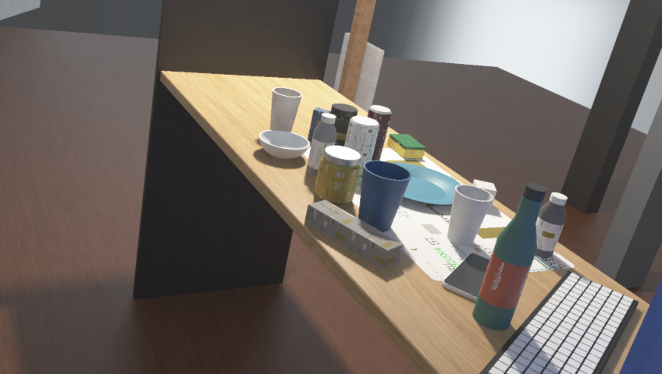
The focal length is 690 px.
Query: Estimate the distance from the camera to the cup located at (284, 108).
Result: around 1.61 m
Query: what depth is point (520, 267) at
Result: around 1.01 m
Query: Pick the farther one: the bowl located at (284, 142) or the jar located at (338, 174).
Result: the bowl
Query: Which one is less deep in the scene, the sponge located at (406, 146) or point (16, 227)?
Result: the sponge located at (406, 146)
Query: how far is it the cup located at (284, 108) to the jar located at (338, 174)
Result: around 0.35 m
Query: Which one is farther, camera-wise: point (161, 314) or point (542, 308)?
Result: point (161, 314)
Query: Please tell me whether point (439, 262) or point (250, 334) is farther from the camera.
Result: point (250, 334)
